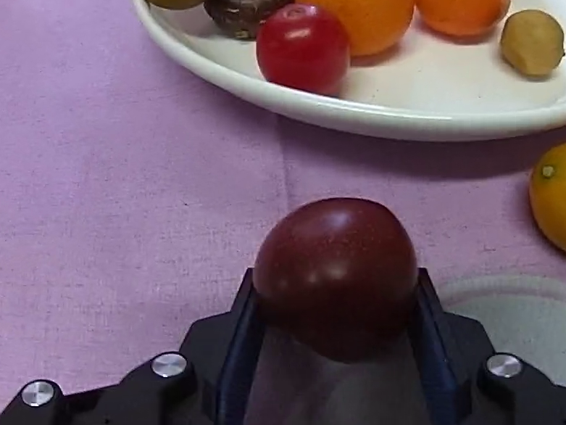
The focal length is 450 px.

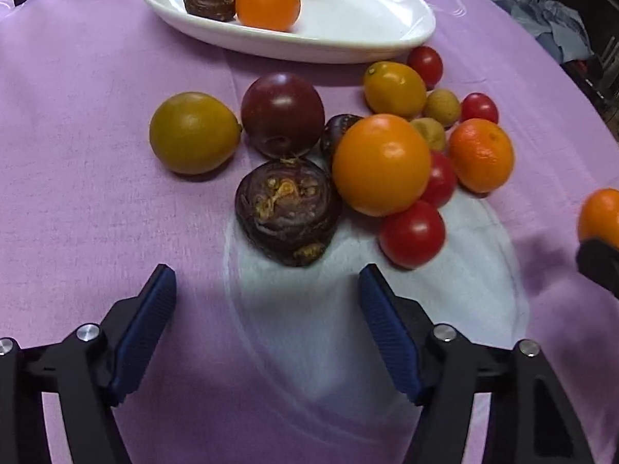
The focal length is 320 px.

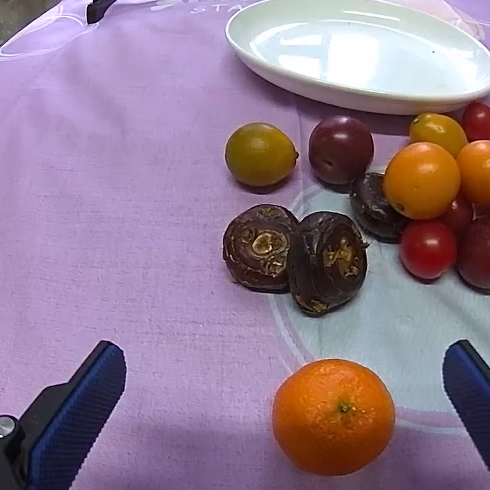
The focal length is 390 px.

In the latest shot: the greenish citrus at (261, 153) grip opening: 4.1 cm
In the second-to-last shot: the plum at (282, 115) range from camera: 13.6 cm
